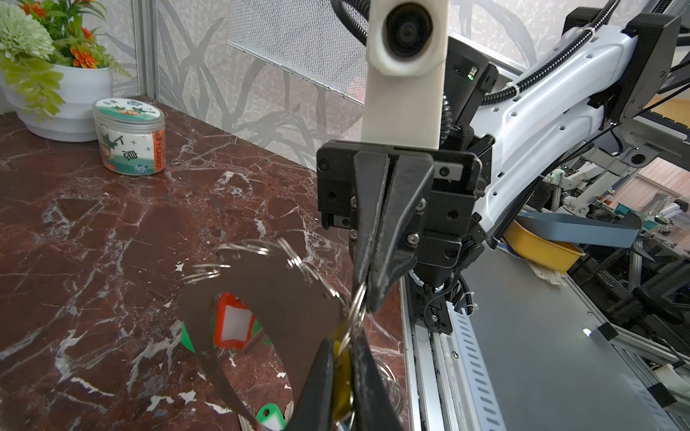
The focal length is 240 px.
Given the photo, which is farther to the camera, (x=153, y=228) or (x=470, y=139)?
(x=153, y=228)

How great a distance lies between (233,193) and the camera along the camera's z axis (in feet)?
1.490

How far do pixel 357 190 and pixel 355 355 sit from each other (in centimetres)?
7.1

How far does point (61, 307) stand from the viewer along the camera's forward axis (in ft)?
0.750

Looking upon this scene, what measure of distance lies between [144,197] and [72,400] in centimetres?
25.6

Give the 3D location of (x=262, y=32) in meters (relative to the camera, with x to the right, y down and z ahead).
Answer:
(-0.192, -0.403, 0.573)

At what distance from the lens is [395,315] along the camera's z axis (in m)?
0.372

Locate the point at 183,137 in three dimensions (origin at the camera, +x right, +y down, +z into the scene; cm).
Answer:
(-35.6, -15.9, 53.7)

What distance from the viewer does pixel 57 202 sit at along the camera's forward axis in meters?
0.309

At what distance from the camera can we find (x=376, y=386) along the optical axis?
0.069 m

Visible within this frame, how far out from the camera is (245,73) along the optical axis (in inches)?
24.76

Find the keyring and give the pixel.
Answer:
[284,284]

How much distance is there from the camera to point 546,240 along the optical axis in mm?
610

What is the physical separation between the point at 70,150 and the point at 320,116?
483 millimetres

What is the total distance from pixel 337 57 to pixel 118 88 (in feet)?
1.789

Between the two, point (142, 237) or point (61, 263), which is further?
point (142, 237)

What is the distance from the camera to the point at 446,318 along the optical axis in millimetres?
391

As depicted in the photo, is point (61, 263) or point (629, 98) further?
point (629, 98)
